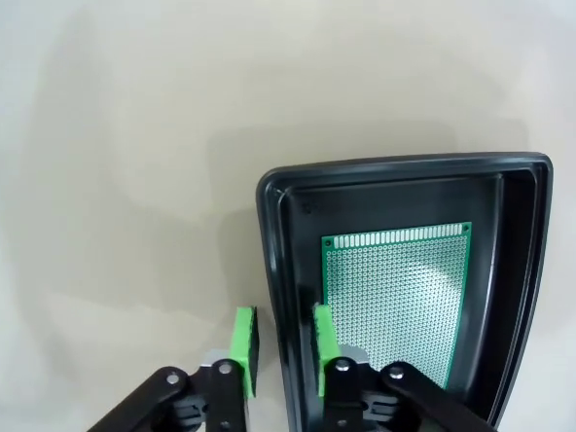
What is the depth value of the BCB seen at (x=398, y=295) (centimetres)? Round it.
17 cm
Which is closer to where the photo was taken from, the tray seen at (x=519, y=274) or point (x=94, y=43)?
point (x=94, y=43)
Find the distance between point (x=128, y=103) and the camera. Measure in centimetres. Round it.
14 cm
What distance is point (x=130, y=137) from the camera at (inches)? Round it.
5 in
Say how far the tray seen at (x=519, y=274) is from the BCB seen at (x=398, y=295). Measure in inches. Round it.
3 in
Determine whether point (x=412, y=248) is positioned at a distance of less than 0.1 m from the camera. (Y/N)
N
